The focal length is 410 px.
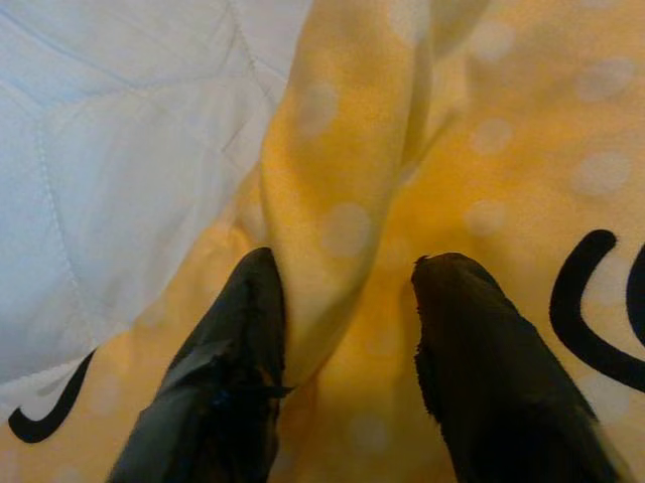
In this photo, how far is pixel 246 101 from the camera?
17.3 cm

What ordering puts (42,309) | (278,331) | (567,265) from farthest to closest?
1. (42,309)
2. (567,265)
3. (278,331)

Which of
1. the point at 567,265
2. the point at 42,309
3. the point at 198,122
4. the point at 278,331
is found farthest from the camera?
the point at 198,122

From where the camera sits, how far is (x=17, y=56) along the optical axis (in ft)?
0.50

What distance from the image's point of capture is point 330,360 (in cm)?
10.0

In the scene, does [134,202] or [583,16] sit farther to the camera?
[134,202]

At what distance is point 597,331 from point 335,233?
6.3 cm

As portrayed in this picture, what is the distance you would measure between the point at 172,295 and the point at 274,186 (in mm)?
59

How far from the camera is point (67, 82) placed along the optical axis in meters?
0.15

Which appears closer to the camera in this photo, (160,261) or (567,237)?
(567,237)

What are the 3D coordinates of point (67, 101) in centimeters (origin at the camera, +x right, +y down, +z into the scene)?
(-9.5, -5.3, 15.1)

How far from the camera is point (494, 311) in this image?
70 mm

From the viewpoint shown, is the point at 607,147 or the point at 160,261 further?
the point at 160,261

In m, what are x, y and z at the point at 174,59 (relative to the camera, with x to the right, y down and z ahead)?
(-0.062, -0.077, 0.172)

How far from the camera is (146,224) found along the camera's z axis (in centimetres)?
14.0

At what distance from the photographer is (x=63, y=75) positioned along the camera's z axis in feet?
0.51

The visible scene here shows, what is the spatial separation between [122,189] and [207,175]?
3.0cm

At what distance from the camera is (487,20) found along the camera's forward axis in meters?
0.12

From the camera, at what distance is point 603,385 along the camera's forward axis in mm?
88

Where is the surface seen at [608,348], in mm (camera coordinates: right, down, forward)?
(64, 24, 90)

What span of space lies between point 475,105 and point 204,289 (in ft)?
0.30

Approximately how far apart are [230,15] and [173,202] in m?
0.10
